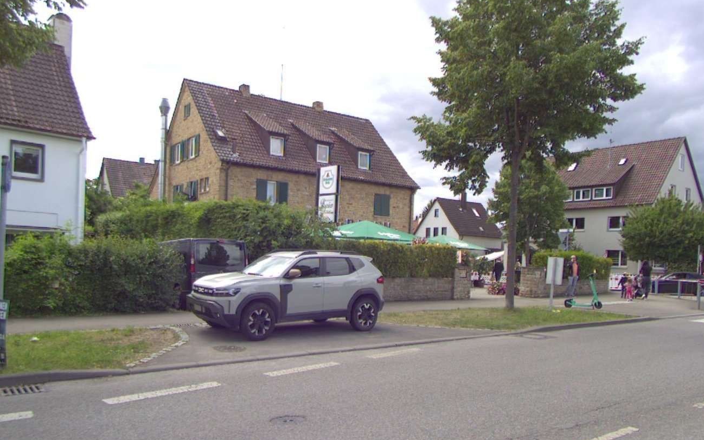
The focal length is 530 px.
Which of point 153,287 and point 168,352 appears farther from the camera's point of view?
point 153,287

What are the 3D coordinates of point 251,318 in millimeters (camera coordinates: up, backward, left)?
(-1760, -9672, 1872)

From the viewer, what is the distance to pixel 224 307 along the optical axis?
942cm

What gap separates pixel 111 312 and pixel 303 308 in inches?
183

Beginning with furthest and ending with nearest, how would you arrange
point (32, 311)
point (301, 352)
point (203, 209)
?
1. point (203, 209)
2. point (32, 311)
3. point (301, 352)

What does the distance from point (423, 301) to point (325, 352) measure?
359 inches

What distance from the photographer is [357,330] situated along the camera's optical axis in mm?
10751

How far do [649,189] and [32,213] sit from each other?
47671 mm

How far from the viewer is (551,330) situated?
40.1ft

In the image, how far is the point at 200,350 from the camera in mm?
8072

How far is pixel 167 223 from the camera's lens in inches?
796

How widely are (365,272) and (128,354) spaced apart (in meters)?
5.49

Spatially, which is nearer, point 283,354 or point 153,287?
point 283,354

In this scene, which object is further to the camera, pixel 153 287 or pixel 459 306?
pixel 459 306

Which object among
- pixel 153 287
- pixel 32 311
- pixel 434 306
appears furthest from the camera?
pixel 434 306

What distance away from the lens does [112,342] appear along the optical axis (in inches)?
337

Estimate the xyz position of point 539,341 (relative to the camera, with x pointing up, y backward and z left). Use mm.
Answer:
(-2288, -10670, -3619)

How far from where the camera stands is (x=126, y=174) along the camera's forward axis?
55891 millimetres

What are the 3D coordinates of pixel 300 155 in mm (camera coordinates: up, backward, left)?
(3881, -33770, 3338)

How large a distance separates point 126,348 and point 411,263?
1272 cm

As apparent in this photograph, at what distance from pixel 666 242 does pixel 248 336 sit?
42.9 metres

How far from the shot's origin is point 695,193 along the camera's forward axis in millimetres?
54677

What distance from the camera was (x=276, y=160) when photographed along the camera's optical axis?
103 ft
